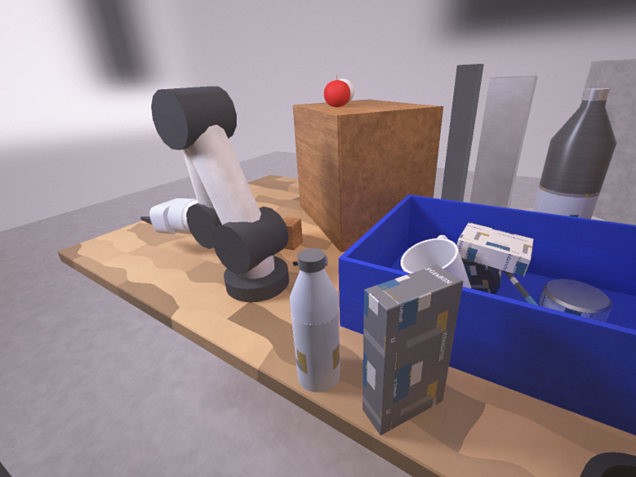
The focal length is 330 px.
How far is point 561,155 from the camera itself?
538mm

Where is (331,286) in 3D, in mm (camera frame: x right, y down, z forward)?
(15, 53, 367)

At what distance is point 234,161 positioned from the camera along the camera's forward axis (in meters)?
0.548

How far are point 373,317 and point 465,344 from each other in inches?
6.84

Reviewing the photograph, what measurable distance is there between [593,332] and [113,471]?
5.192 ft

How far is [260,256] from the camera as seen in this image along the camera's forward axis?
55.2cm

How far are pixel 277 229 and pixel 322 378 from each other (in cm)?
26.6

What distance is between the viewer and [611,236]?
0.524 metres

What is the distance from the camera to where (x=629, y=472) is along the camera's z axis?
298 mm

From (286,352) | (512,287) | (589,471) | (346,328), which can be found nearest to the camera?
(589,471)

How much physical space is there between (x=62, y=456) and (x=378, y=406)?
1582 mm

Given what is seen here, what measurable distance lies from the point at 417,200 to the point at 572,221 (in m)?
0.257

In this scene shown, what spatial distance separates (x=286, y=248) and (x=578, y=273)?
0.552m

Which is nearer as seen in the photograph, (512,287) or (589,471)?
(589,471)

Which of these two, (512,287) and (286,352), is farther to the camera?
(512,287)

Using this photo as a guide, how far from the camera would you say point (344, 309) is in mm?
493

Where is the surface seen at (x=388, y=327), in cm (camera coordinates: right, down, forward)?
(6.1, 7.8, 29.0)

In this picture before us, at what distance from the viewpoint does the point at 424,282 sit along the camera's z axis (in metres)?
0.314

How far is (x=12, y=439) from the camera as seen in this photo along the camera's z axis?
1375mm

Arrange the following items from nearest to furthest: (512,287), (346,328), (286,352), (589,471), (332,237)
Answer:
(589,471) < (286,352) < (346,328) < (512,287) < (332,237)

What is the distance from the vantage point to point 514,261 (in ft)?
1.508

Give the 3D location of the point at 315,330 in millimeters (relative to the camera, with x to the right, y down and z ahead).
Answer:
(-3, 101, 364)

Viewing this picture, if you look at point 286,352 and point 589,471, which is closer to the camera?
point 589,471
